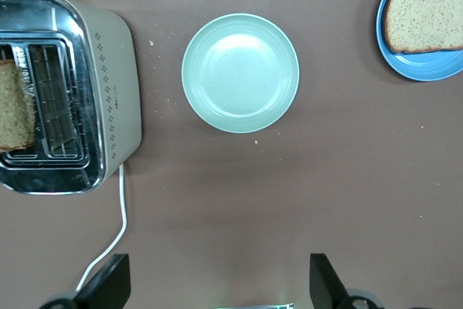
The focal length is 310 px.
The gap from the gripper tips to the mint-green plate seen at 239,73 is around 41.2 cm.
